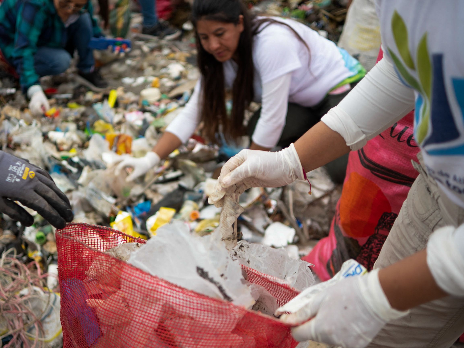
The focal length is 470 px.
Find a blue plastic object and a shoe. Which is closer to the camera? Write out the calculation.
Blue plastic object: at (109, 43), depth ≈ 238.2 cm
Shoe: at (161, 31), depth ≈ 285.8 cm
Compare the depths: 238.2 < 285.8
Answer: blue plastic object
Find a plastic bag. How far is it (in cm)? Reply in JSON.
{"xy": [193, 264], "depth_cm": 63.9}
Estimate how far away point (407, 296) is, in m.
0.564
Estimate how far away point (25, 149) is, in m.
1.578
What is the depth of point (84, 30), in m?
2.165
